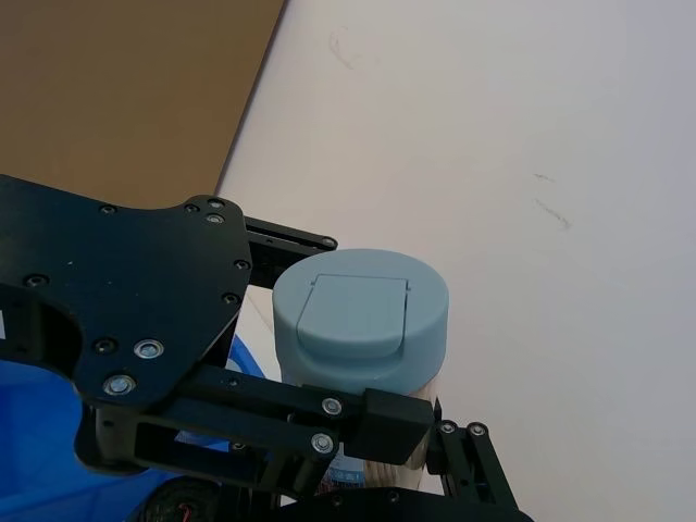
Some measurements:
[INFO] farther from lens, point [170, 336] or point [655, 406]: point [655, 406]
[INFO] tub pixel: [359, 315]
